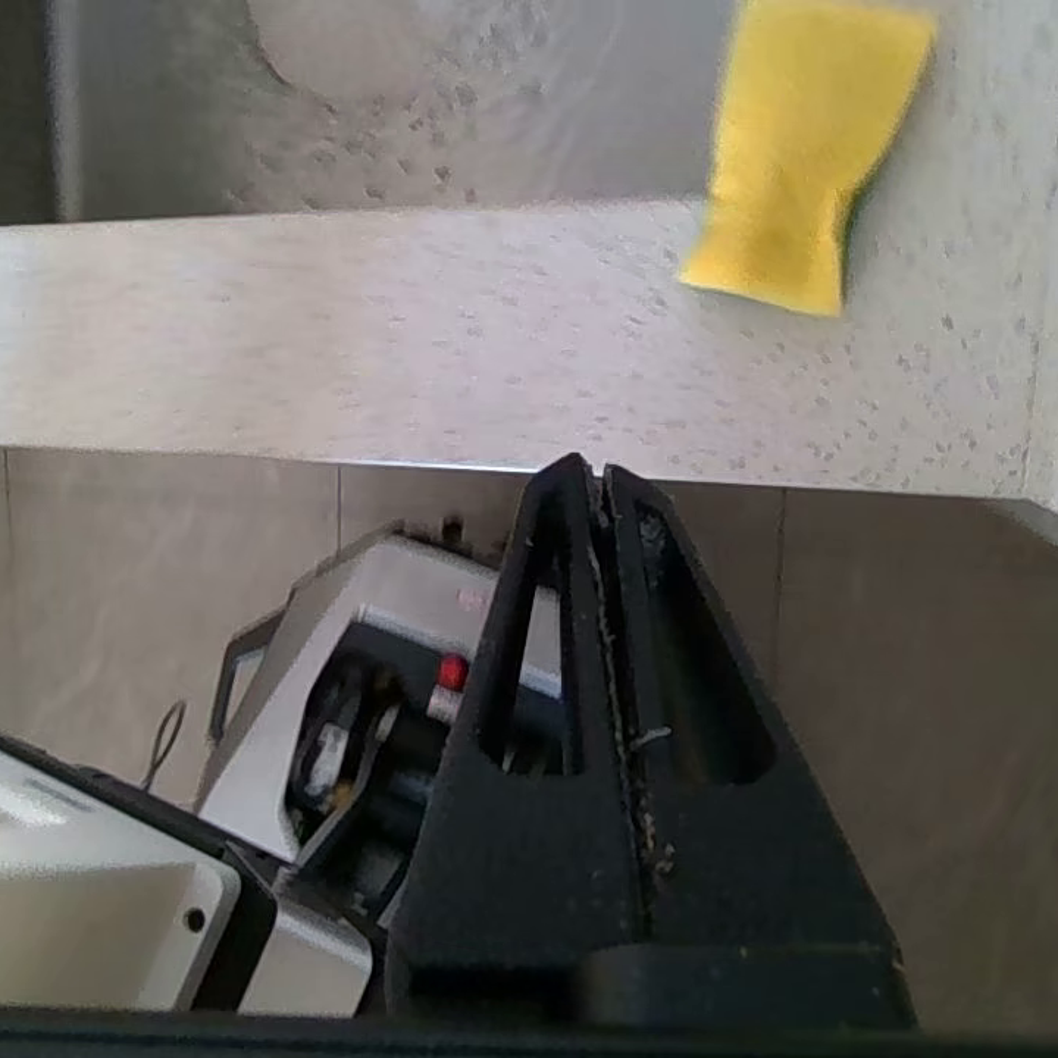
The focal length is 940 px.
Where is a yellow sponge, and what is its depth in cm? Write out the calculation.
Location: (826, 60)
Edge pixels: (718, 127), (875, 165)
Size in pixels = √((875 − 718)² + (165 − 127)²) = 162 px
Physical size ≈ 5.2 cm
Depth = focal length × physical size ÷ size in pixels = 940 × 5.2 ÷ 162 = 30.2 cm
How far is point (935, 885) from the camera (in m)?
1.196
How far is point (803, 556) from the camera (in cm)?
125.6
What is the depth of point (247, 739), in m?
1.208
